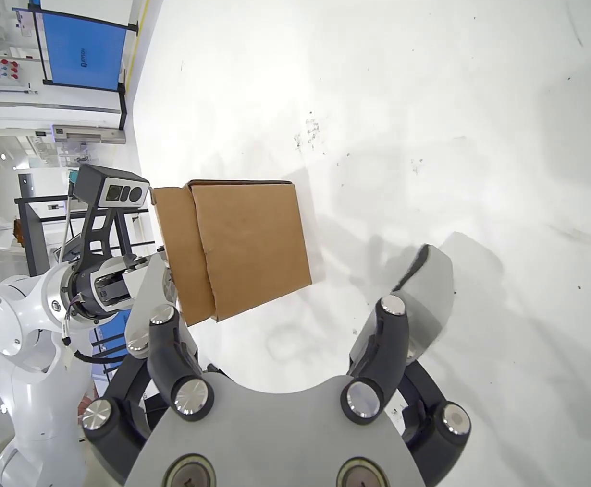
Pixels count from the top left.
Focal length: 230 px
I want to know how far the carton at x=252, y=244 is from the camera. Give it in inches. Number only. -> 6.0
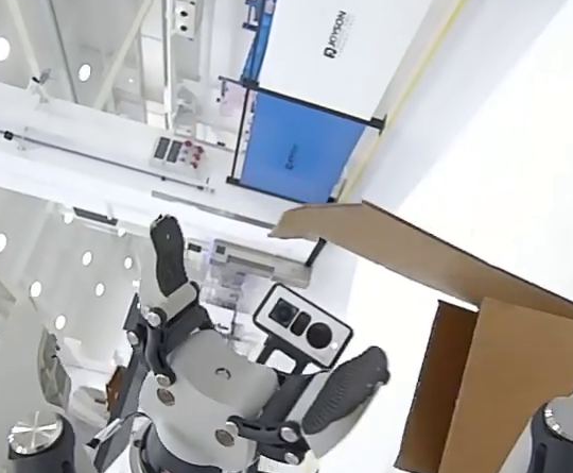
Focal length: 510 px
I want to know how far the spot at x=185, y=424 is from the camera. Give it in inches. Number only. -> 10.9
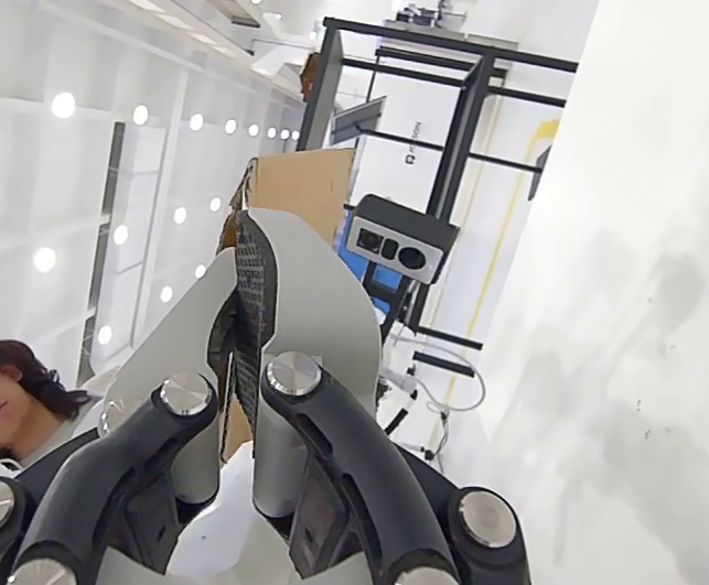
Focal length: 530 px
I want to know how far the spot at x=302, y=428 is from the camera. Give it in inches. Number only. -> 3.3
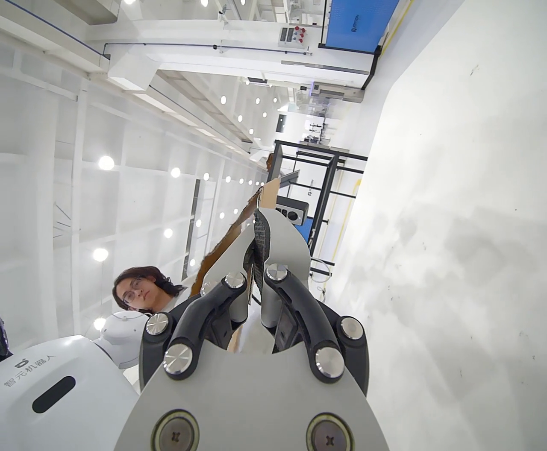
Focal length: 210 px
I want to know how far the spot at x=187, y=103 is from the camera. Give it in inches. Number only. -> 163.4
